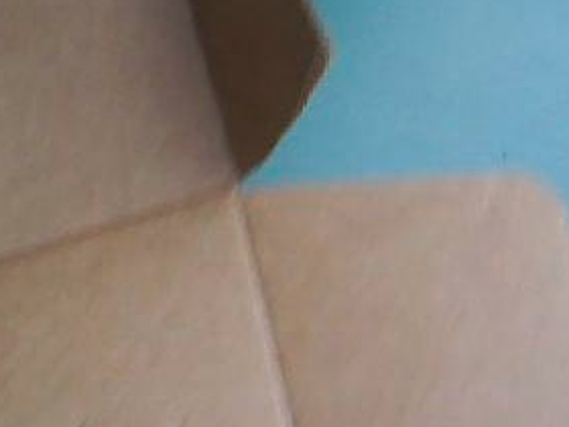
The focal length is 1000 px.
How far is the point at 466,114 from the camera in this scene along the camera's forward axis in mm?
543

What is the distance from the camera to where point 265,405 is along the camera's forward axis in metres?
0.411

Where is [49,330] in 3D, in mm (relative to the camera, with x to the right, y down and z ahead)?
(-96, 48, 407)

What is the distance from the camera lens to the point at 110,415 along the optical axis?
0.393 m

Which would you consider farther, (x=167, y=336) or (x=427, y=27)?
(x=427, y=27)

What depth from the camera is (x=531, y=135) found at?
545 millimetres

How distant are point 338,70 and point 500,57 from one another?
3.86 inches

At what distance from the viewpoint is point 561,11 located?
1.988ft

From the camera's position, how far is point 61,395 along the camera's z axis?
39.3cm

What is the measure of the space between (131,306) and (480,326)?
0.163m

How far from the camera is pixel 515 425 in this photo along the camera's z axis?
0.440 m

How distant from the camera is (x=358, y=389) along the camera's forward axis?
1.418 feet

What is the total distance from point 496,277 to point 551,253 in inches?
1.43

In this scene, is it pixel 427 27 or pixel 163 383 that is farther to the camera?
pixel 427 27

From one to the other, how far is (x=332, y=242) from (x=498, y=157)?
114mm

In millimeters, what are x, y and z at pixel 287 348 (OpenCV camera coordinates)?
(1, 59, 436)

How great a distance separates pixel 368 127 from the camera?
524 mm

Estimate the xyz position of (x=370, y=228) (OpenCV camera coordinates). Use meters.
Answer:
(0.042, 0.007, 0.485)

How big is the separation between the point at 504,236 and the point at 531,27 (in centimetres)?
15.5

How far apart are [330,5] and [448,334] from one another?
209mm
